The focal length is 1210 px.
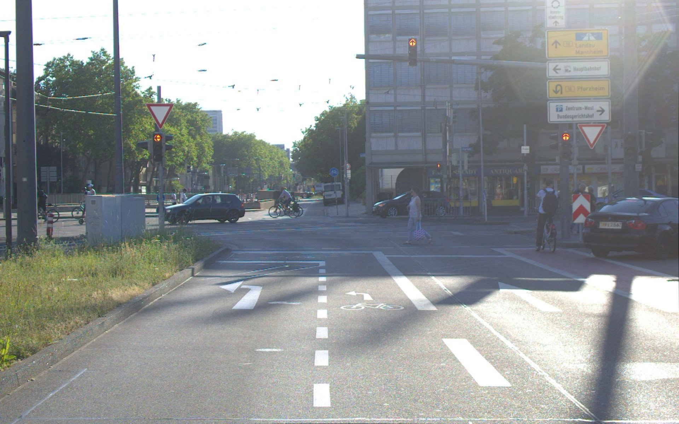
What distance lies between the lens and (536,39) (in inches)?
3034

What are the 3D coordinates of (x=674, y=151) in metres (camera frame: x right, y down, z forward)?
(20.93, -3.49, 75.13)

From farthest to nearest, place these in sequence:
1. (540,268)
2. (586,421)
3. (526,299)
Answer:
(540,268)
(526,299)
(586,421)

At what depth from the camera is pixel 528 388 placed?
943 centimetres

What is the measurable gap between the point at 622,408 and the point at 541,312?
6.56m

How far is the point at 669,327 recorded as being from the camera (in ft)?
46.1

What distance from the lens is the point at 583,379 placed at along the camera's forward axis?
10.0m

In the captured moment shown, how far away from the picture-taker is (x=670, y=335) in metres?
13.2

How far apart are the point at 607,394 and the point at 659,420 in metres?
1.16

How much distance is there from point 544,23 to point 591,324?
64924mm

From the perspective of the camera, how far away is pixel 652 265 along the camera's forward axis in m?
24.8

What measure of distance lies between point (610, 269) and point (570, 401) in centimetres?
1537

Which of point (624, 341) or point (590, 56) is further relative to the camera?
point (590, 56)

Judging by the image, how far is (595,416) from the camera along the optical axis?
27.1ft

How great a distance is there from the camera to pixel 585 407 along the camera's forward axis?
8.58 metres

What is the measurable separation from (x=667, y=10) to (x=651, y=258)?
173ft

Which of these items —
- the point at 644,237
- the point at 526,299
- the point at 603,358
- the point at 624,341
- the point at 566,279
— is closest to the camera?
the point at 603,358

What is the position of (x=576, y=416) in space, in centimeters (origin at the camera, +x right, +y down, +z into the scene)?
(162, 140, 819)

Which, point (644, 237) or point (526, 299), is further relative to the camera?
point (644, 237)

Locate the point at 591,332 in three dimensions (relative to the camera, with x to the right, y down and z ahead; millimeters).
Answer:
(2787, 1360, 13273)

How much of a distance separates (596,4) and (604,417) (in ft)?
235

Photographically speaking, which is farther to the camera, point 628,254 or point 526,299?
point 628,254

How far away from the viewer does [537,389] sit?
30.4 feet
